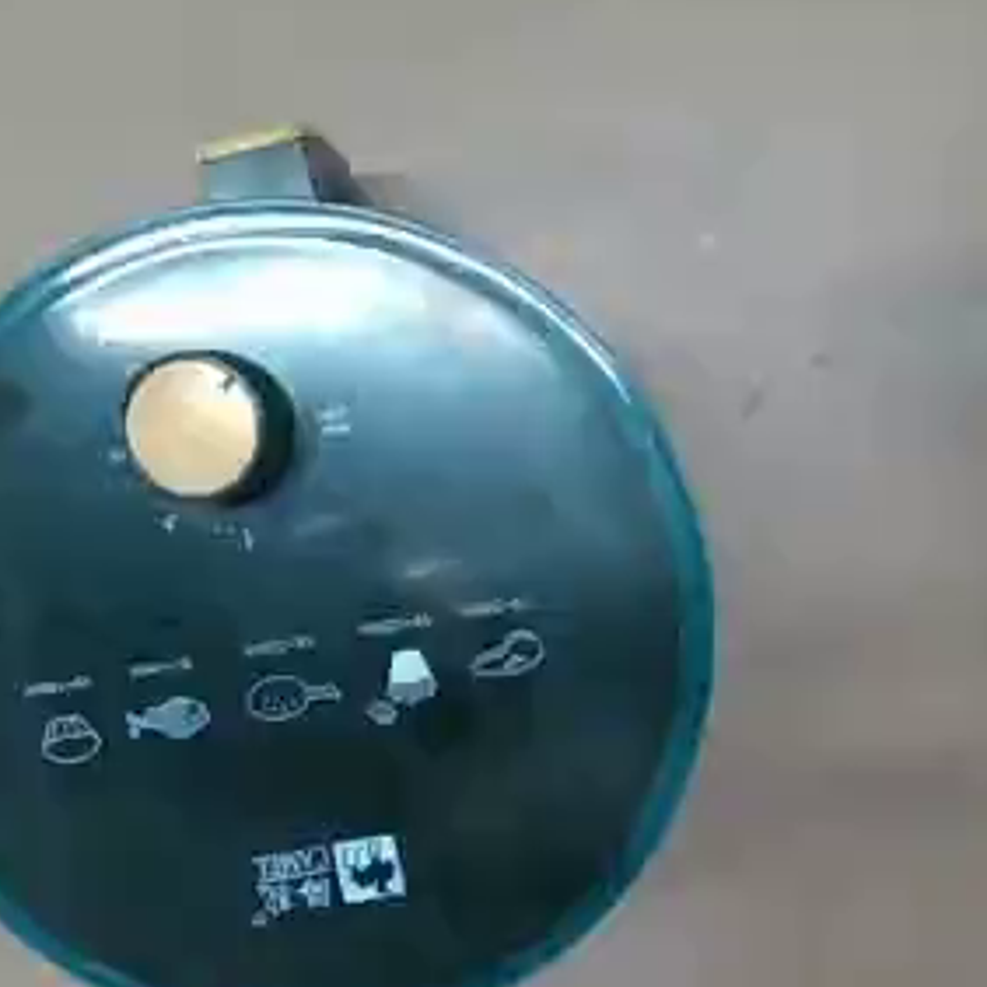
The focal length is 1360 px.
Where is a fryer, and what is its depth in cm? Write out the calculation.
Pixel: (292, 621)
Edge pixels: (57, 961), (520, 277)
Size in the image = √((520 - 57)² + (961 - 277)²) = 826 px
Real size ≈ 20.8 cm
Depth = focal length × real size / size in the image = 1360 × 20.8 / 826 = 34.2 cm
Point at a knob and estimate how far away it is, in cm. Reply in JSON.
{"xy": [194, 428], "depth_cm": 30.2}
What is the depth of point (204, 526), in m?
0.325
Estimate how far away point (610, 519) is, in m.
0.326
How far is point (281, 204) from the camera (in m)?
0.316
